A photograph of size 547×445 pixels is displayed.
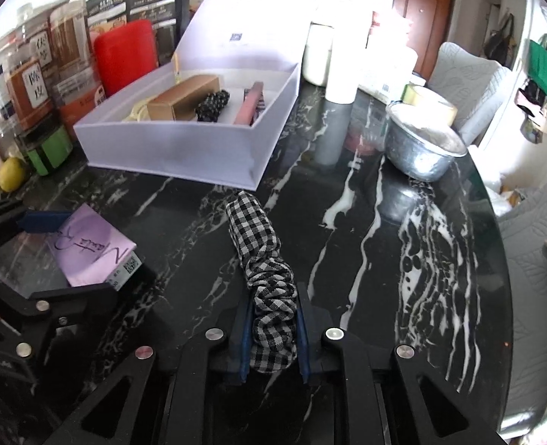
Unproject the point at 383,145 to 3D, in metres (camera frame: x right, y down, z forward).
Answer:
(0.135, -0.094, 0.253)

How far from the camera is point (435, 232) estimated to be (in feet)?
0.571

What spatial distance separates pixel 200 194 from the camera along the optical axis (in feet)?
0.622

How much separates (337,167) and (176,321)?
19.0 cm

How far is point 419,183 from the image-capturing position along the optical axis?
8.40 inches

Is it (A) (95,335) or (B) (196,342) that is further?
(A) (95,335)

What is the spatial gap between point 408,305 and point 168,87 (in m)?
0.439

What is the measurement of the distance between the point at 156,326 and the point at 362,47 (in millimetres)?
398

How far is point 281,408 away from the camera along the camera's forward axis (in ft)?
0.319

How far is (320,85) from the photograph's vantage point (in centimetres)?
35.6

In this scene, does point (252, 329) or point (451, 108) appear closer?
point (252, 329)

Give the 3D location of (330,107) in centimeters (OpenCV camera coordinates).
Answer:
(8.3, -16.9, 30.8)

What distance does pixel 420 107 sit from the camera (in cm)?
29.6

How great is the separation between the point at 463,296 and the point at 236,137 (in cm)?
21.7

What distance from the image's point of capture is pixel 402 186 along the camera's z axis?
8.19 inches

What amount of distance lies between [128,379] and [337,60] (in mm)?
388

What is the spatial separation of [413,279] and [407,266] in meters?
0.011

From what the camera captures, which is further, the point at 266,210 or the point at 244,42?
the point at 244,42

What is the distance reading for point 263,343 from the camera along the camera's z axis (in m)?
0.086

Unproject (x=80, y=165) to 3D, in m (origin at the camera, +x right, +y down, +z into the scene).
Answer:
(-0.250, -0.076, 0.220)

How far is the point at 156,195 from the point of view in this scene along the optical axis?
0.188 meters

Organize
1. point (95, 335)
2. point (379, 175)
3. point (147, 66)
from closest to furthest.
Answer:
1. point (95, 335)
2. point (379, 175)
3. point (147, 66)

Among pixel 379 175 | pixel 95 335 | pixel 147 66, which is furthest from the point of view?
pixel 147 66
